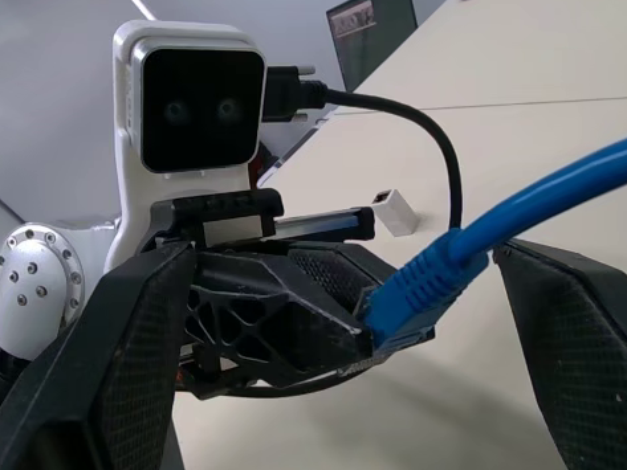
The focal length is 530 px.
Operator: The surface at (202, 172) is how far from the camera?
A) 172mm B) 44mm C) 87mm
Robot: A) 172mm
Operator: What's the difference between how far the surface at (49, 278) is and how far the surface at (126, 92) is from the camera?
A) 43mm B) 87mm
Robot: B) 87mm
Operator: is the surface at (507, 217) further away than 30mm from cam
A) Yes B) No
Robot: A) Yes
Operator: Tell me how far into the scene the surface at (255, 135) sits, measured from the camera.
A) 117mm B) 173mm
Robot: B) 173mm
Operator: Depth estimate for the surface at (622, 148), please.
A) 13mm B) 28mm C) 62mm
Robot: C) 62mm
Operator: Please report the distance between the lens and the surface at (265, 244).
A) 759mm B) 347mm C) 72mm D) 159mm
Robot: D) 159mm
